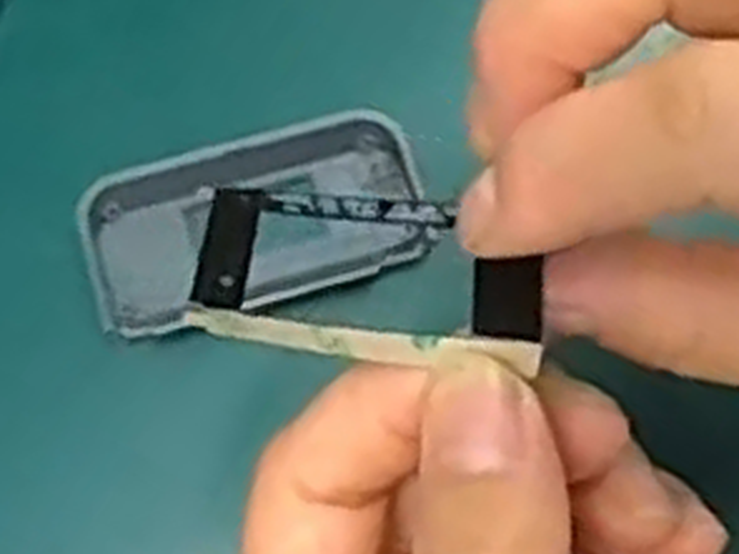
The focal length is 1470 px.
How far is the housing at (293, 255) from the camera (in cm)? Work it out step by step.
Endpoints: (86, 271), (423, 183)
Physical span ≈ 7.9 cm
Apparent span = sqrt((423 - 86)^2 + (271 - 183)^2) = 348 px
Depth = focal length * physical span / apparent span = 1470 * 7.9 / 348 = 33.4 cm
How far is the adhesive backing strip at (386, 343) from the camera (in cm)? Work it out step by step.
Endpoints: (185, 323), (542, 359)
Physical span ≈ 5.3 cm
Apparent span = sqrt((542 - 185)^2 + (359 - 323)^2) = 359 px
Depth = focal length * physical span / apparent span = 1470 * 5.3 / 359 = 21.7 cm
